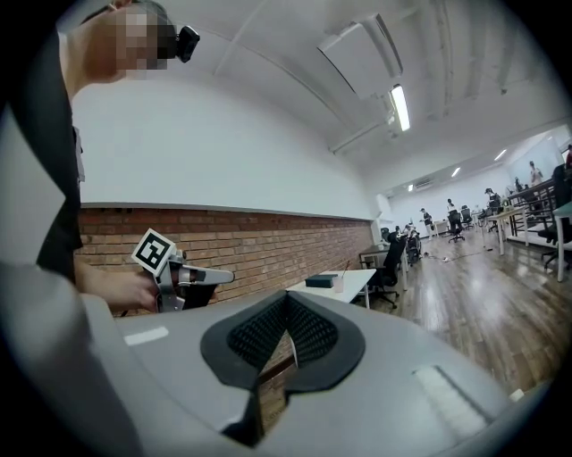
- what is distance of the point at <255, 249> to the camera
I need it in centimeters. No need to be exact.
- 104 cm
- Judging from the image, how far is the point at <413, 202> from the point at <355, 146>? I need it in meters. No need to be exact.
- 3.48 m
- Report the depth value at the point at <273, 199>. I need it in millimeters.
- 1116 mm
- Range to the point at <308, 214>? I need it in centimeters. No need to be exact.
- 144 cm
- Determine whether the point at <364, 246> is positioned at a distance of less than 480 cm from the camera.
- Yes
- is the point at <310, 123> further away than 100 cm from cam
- Yes
